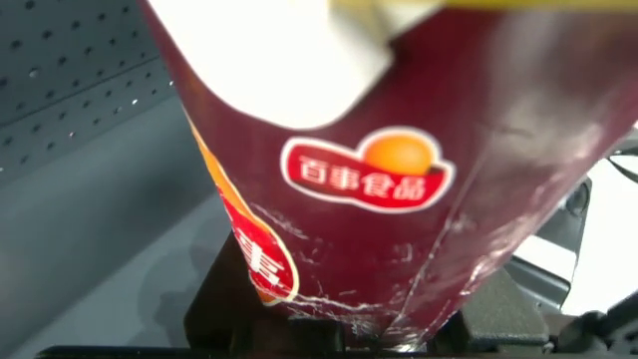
When you look at this photo, can you tell me which of the two, the surface at (174, 337) or the surface at (224, 231), is positioned farther away from the camera that took it?
=> surface at (224, 231)
The surface at (179, 314) — depth in millimetres?
=> 252
